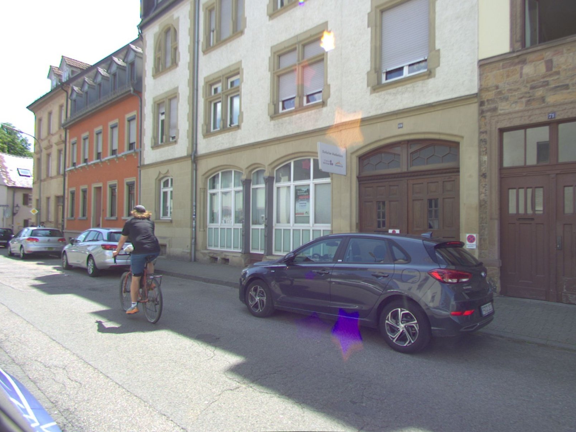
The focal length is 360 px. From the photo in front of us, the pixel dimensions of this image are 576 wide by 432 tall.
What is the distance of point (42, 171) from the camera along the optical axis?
98.5ft

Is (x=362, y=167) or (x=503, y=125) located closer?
(x=503, y=125)

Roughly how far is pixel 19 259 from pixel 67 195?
373 inches

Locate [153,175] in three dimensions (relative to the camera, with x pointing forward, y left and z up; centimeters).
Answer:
(1674, 615, 182)

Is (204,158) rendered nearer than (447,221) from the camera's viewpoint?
No

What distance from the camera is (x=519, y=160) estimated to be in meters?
8.91

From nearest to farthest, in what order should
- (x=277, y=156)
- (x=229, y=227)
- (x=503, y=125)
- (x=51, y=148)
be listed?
(x=503, y=125) < (x=277, y=156) < (x=229, y=227) < (x=51, y=148)

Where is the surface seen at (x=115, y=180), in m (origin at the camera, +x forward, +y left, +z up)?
(20.25, 9.52, 1.91)

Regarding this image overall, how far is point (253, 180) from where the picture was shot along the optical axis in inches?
509

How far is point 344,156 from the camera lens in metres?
9.54

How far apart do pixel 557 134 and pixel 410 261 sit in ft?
20.7

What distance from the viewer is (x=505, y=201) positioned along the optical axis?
717cm

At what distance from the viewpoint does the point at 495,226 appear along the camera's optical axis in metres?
7.15

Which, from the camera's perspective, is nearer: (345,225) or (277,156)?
(345,225)

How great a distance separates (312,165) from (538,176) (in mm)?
6631

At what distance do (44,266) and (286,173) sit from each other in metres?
10.5

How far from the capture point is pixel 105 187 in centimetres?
2106

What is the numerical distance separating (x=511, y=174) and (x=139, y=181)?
51.4 ft

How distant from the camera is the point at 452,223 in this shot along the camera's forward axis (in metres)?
7.95

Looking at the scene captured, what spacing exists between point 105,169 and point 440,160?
756 inches

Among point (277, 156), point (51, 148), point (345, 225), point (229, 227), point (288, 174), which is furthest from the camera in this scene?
point (51, 148)

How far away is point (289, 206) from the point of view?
11.4m

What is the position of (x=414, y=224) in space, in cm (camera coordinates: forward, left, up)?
(858, -306, -19)
